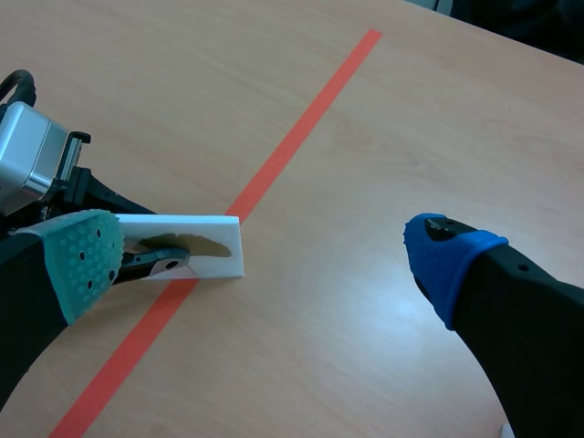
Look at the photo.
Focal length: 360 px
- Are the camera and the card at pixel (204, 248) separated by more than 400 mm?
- nope
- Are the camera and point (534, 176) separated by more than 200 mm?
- yep
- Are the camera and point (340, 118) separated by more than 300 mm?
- yep
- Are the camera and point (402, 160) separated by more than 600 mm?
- nope
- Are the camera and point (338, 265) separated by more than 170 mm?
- yep
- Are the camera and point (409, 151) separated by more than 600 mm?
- nope
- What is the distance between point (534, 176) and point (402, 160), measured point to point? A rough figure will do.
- roughly 149 mm
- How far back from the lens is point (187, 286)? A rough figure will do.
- roughly 310 mm
